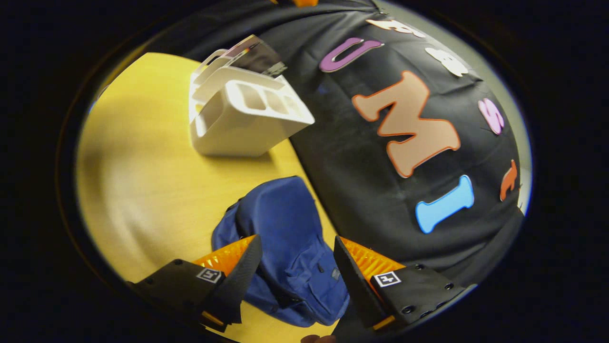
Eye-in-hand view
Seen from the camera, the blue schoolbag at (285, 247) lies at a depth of 23.9 centimetres.
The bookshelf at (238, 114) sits 19.0 centimetres from the camera.
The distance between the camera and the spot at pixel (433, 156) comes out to 37.5 centimetres.
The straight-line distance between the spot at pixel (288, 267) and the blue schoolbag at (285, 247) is 4.0 centimetres.
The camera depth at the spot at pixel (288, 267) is 21.3 centimetres.
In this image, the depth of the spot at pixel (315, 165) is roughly 58.2 centimetres.
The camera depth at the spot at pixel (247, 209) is 21.7 centimetres.
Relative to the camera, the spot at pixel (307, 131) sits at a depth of 57.0 centimetres.
